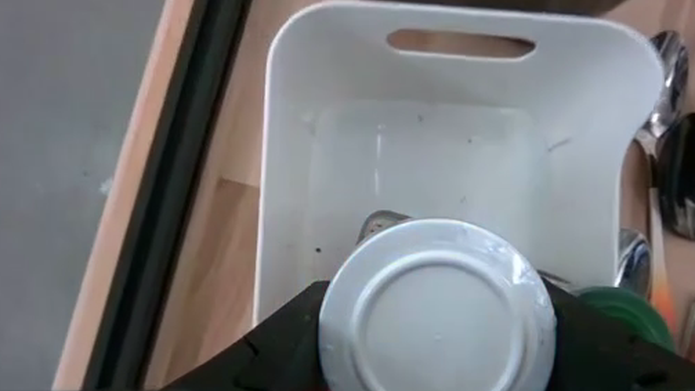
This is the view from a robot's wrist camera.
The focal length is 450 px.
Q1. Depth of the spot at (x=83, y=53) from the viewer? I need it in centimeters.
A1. I'd say 115.6 cm.

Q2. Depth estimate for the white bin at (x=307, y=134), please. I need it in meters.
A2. Close to 0.229 m.

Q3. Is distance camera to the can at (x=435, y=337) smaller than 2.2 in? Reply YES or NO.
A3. NO

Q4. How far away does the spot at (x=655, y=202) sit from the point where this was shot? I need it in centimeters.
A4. That's 22.1 cm.

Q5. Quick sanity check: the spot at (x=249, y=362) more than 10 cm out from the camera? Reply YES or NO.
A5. NO

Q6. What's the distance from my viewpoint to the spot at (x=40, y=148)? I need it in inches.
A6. It's roughly 44.8 in from the lens.

